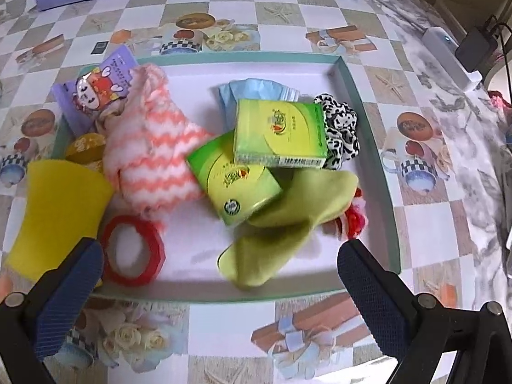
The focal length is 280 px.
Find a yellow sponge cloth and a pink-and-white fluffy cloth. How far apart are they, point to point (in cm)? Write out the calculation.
Yellow sponge cloth: at (68, 197), depth ~ 19.0 cm
Pink-and-white fluffy cloth: at (150, 141), depth ~ 19.9 cm
Difference in the image plane ~ 7.6 cm
Depth difference = 19.9 - 19.0 = 0.9 cm
Total distance = sqrt(difference in the image plane**2 + depth difference**2) = sqrt(7.6**2 + 0.9**2) = 7.7 cm
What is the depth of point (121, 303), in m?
0.200
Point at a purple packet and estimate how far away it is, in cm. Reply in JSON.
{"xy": [83, 97], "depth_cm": 24.6}
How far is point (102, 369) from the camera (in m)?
0.170
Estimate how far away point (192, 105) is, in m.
0.283
